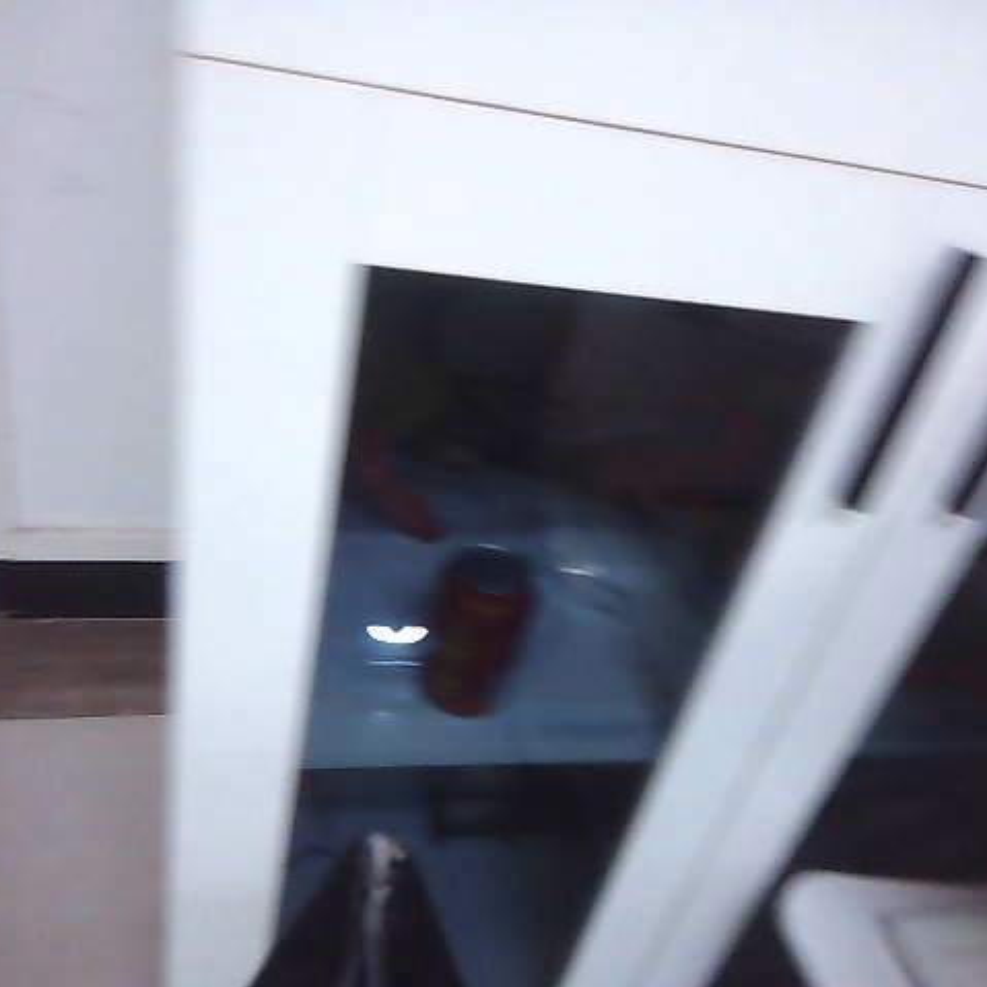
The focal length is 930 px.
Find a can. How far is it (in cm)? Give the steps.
Location: (479, 631)
Edge pixels: (429, 620), (519, 643)
Size in pixels = √((519 - 429)² + (643 - 620)²) = 93 px
True size ≈ 6.2 cm
Depth = focal length · true size / size in pixels = 930 · 6.2 / 93 = 62.0 cm
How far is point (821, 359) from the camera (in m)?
0.480
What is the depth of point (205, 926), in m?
0.678
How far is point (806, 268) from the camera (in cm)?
44.4
